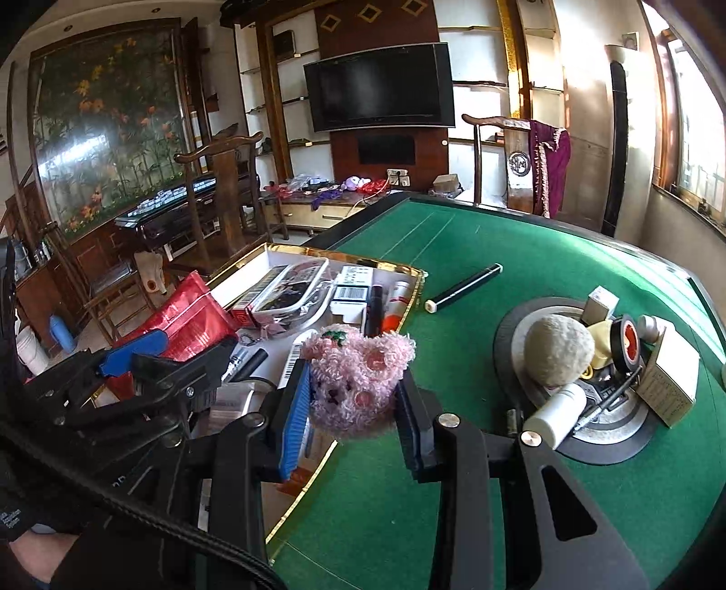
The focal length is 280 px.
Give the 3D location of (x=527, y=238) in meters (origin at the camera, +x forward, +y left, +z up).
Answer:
(0.442, -0.338, 0.113)

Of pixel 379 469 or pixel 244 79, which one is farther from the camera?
pixel 244 79

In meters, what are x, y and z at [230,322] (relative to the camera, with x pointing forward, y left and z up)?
(0.292, 0.131, -0.027)

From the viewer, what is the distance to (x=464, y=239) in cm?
45.5

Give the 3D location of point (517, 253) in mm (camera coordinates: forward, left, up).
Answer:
(403, -283, 76)

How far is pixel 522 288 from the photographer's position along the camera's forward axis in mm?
323

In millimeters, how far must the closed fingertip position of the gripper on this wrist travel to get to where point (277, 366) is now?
147

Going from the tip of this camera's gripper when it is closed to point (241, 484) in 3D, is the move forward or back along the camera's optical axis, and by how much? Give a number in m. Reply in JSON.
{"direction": "back", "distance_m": 0.077}

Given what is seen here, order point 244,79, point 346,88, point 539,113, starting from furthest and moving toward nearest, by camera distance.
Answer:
point 244,79, point 346,88, point 539,113

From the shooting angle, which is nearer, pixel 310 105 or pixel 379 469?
pixel 379 469

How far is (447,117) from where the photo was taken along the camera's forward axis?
1580 mm

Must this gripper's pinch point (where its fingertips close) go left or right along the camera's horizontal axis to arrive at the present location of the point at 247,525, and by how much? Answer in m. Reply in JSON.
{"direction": "left", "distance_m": 0.022}

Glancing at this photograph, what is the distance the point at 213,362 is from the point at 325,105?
2.452m

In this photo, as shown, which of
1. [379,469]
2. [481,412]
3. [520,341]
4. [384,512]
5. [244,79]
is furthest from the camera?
[244,79]

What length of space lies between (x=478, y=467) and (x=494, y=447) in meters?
0.017

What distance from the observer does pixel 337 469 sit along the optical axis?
17.6cm

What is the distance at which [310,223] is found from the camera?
2.327 metres

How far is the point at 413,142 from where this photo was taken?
190.7cm

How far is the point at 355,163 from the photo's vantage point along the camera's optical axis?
7.418ft

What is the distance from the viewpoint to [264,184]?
2.729 meters

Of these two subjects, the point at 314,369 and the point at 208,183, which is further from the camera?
the point at 208,183

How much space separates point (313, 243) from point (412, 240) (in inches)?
6.82

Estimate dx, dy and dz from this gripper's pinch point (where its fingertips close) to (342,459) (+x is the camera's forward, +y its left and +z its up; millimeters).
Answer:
(53, 6, -82)

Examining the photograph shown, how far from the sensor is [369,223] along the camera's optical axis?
0.534 metres

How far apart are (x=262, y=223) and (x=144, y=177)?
197.5 cm

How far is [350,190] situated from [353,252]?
2015 millimetres

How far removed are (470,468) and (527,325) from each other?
271mm
